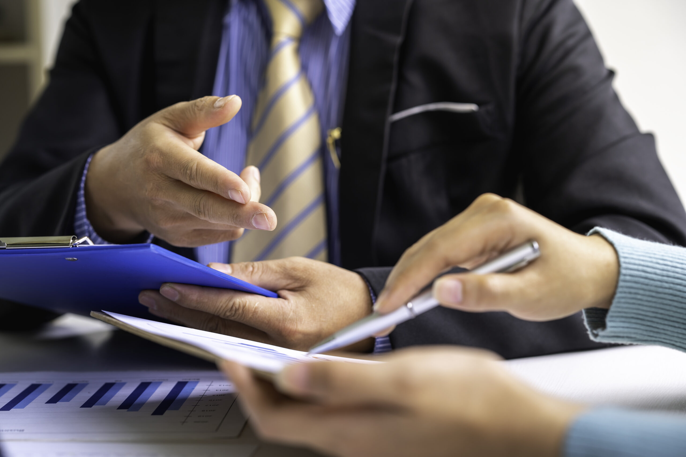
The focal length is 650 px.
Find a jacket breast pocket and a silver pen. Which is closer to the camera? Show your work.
Jacket breast pocket: at (438, 127), depth ≈ 66.0 cm
Silver pen: at (422, 302), depth ≈ 29.8 cm
Depths: 29.8 < 66.0
Closer: silver pen
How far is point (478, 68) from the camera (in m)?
0.653
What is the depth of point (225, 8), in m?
0.730
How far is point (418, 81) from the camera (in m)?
0.658
